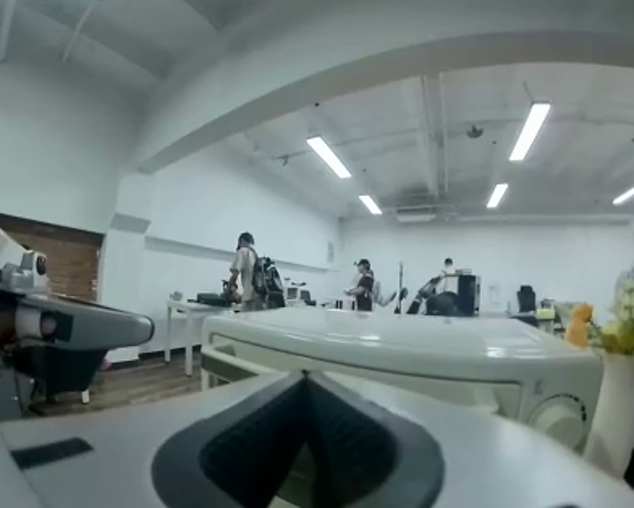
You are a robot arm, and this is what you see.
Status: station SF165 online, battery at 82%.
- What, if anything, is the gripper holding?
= Nothing visible
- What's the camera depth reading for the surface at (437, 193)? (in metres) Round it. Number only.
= 5.2
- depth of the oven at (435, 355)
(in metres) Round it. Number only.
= 0.2
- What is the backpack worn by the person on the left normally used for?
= It is used for carrying belongings on your back.
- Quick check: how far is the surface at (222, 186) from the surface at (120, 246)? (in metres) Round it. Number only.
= 1.7
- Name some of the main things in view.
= People, ceiling lights, tables, flowers, a cream appliance with a knob
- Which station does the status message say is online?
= SF165
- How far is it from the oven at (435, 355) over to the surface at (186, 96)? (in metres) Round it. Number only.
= 2.5
